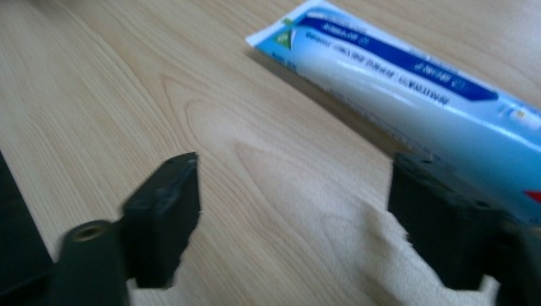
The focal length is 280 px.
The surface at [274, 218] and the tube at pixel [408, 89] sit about 0.081 m from each other.
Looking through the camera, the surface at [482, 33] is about 0.160 m away.
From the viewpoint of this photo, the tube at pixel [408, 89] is 0.117 m away.
